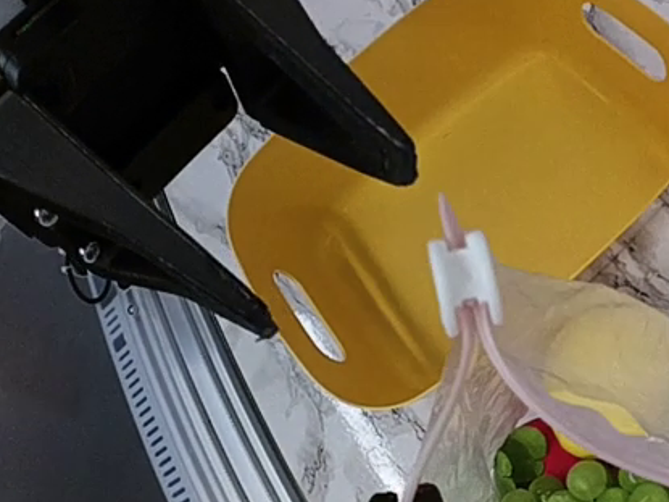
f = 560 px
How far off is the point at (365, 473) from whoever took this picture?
409 millimetres.
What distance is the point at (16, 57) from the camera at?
113 millimetres.
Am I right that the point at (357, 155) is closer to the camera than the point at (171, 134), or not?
Yep.
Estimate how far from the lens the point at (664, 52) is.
298 millimetres.
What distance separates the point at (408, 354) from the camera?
412 millimetres.
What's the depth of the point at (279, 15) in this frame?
119 millimetres.
